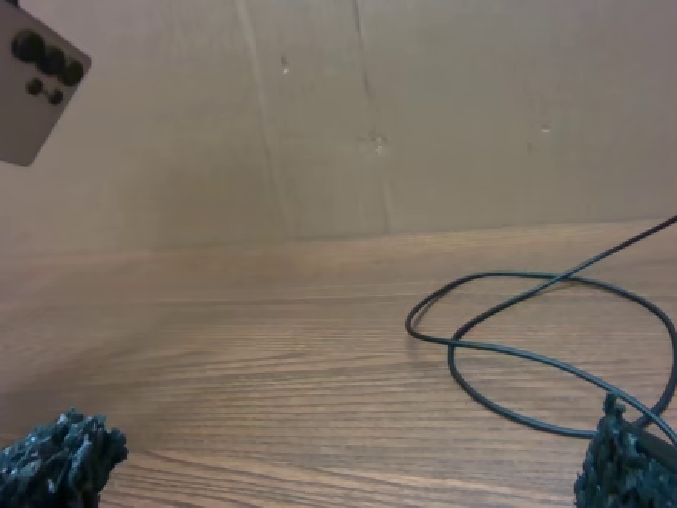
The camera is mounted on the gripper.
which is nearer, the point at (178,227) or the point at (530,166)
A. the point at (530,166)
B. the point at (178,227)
A.

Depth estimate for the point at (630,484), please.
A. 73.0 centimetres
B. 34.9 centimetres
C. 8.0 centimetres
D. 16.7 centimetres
C.

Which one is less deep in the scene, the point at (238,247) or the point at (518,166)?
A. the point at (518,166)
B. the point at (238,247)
A.

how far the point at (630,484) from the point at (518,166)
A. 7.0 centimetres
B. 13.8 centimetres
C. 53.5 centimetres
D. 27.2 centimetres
C.

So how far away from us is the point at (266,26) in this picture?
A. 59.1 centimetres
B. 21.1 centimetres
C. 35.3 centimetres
A.

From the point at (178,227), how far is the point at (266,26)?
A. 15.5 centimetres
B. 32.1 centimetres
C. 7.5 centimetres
B.

